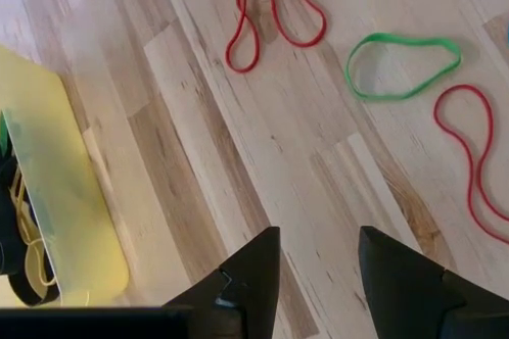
How does the arm need to move the fingertips, in the gripper frame, to reach the yellow bin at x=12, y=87 (metres)?
Roughly 0.248 m left, 0.040 m up and 0.188 m forward.
